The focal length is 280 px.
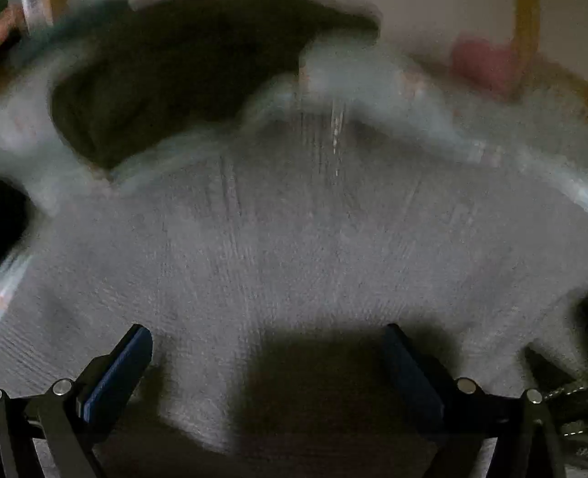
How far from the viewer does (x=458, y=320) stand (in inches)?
4.92

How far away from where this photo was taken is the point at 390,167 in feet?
0.685

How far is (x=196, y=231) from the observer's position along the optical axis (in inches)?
6.54

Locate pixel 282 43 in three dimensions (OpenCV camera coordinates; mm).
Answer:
(-8, -222, 263)

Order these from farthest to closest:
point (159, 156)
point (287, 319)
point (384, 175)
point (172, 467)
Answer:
1. point (159, 156)
2. point (384, 175)
3. point (287, 319)
4. point (172, 467)

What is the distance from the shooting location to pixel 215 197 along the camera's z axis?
0.192 metres

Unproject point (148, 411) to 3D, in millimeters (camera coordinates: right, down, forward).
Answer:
(-59, 72, 89)

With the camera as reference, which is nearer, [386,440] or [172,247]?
[386,440]

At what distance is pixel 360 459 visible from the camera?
0.082 m

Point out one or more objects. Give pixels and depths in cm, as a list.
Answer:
- dark green garment (179, 85): 23.4 cm
- grey sweater (293, 259): 15.3 cm
- daisy-print bedding (476, 131): 32.4 cm

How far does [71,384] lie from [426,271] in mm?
171

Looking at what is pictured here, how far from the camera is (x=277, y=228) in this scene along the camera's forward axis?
0.555 ft

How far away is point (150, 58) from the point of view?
211 millimetres

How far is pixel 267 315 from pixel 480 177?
0.214m

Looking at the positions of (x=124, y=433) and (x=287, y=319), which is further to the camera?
(x=287, y=319)

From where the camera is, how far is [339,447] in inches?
3.39

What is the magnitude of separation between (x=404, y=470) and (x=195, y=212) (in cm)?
18.7

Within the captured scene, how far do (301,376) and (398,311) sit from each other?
0.058m
